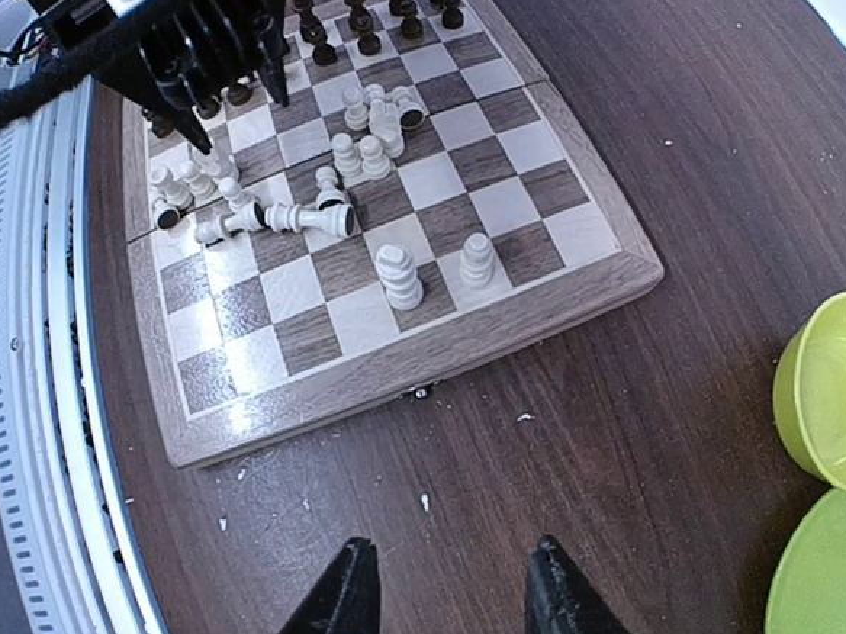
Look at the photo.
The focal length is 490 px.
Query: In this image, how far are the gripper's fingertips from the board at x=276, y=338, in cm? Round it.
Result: 18cm
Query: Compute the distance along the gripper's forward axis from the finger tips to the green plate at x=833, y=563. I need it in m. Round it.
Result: 0.06m
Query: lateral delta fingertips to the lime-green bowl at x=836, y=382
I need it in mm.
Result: right 244mm
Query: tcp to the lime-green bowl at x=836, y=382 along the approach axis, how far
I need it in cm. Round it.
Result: 13cm
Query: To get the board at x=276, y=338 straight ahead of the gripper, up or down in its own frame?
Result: down
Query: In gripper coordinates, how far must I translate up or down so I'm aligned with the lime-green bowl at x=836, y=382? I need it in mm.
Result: down 58mm
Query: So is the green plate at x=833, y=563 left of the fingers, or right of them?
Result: right
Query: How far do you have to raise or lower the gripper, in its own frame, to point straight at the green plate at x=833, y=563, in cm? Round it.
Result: down 15cm
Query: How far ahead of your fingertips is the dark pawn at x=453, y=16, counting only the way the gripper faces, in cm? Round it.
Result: 29cm
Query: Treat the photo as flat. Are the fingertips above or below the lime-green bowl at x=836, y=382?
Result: below
